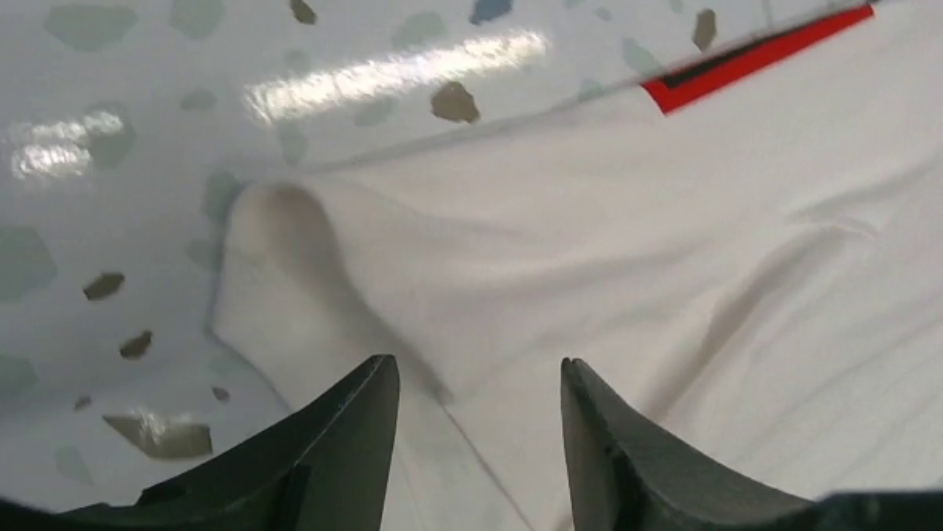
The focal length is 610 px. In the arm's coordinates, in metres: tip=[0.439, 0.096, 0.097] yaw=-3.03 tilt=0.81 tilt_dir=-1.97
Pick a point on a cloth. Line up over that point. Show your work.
Cloth: pixel (768, 259)
Spot straight below the gripper: (380, 304)
Offset right in the image ≈ 0.211 m
Offset up in the image ≈ 0.004 m
Image right, in the arm's axes = (cos(yaw), sin(yaw)) = (cos(-3.03), sin(-3.03)) = (-0.994, -0.111)
Image up, in the arm's axes = (-sin(yaw), cos(yaw)) = (0.111, -0.994)
Move = offset right × image right + offset up × image up = 0.211 × (-0.994, -0.111) + 0.004 × (0.111, -0.994) = (-0.209, -0.027) m
Goal = tip + move = (0.439, 0.096) + (-0.209, -0.027) = (0.230, 0.069) m
Distance to move = √((-0.209)² + (-0.027)²) = 0.211 m
Lined up before moving (within 0.02 m)? 0.211 ≥ 0.02, so no
